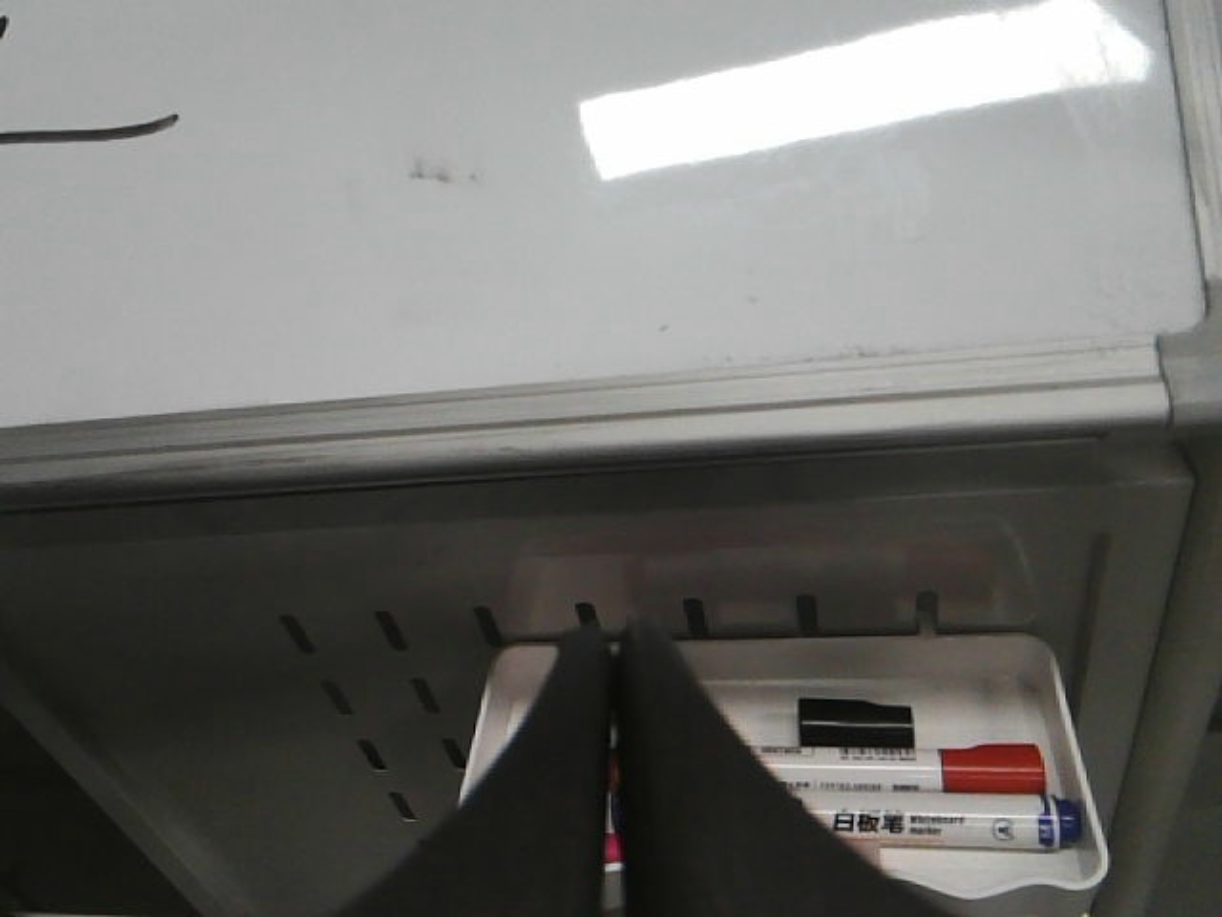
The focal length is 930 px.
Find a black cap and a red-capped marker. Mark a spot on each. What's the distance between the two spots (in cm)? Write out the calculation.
Black cap: pixel (854, 725), depth ≈ 32.1 cm
Red-capped marker: pixel (955, 767), depth ≈ 30.4 cm
Difference in the image plane ≈ 2.9 cm
Depth difference = 32.1 - 30.4 = 1.7 cm
Total distance = √(difference in the image plane² + depth difference²) = √(2.9² + 1.7²) = 3.4 cm
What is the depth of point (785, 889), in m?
0.063
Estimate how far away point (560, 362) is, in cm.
23.2
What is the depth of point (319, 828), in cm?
46.3
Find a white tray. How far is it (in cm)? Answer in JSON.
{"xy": [766, 658], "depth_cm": 34.4}
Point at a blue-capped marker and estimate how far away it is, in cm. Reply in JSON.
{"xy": [955, 826], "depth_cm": 29.2}
